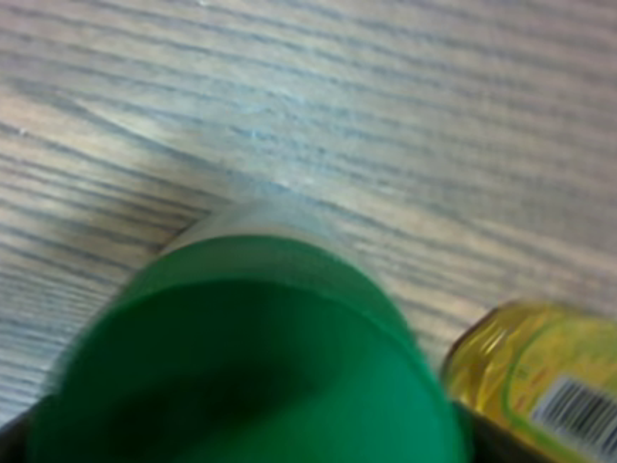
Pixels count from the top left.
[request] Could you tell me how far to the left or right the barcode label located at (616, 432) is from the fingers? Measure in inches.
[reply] right by 3.2 in
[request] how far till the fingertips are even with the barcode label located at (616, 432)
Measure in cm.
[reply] around 0.8 cm
